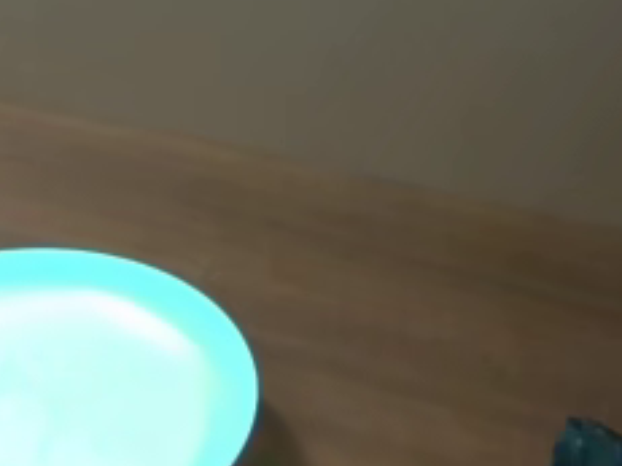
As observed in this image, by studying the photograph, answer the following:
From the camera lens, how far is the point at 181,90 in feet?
2.017

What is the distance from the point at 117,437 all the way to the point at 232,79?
1.075 ft

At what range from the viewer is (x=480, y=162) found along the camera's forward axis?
62.7 centimetres

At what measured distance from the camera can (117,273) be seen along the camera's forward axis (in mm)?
408

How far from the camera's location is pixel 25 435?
0.332m

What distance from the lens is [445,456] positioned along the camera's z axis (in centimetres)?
40.3

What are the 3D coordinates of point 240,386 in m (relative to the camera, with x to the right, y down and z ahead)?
(-0.029, 0.060, 0.352)

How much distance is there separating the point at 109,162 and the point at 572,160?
1.006 ft

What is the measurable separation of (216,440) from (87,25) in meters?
0.363

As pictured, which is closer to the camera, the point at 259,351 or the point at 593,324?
the point at 259,351

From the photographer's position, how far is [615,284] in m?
0.574

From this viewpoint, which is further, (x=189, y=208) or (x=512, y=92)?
(x=512, y=92)

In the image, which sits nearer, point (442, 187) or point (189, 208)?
point (189, 208)

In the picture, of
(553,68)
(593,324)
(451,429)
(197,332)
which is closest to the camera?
(197,332)

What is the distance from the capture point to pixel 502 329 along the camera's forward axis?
50.0 cm

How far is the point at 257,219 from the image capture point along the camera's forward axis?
549mm

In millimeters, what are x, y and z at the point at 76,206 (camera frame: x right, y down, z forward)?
(-141, -15, 515)

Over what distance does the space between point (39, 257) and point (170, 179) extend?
0.587ft

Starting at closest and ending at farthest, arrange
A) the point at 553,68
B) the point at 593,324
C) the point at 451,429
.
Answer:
the point at 451,429 → the point at 593,324 → the point at 553,68

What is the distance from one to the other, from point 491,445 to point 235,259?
165 mm

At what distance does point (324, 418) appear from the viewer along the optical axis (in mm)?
404

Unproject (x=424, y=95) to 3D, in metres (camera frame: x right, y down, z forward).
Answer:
(0.073, -0.093, 0.606)

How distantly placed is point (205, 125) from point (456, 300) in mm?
219
